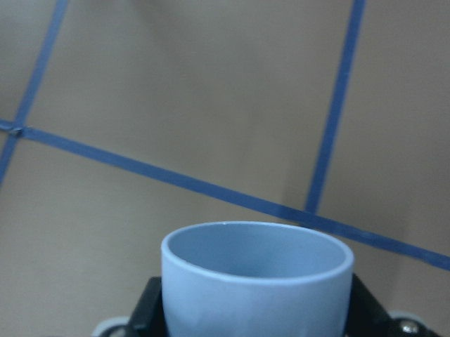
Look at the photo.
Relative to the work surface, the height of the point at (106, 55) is 0.0 cm.
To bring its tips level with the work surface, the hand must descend 8.5 cm.
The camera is 25.2 cm above the work surface.
